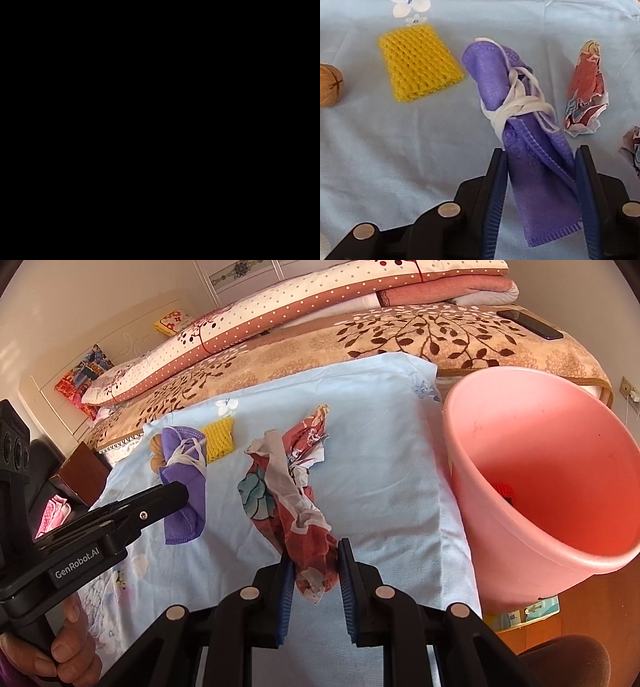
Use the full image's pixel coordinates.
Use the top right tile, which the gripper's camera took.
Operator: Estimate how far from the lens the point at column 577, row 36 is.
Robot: about 27.3 cm
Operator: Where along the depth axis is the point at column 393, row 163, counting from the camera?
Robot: about 18.8 cm
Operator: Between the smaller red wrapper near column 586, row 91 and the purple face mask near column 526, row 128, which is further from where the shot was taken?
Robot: the smaller red wrapper
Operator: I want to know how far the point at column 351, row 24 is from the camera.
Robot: about 26.7 cm
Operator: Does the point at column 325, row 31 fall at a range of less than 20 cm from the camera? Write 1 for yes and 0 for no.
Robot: 0
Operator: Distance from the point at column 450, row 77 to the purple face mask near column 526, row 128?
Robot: about 11.8 cm
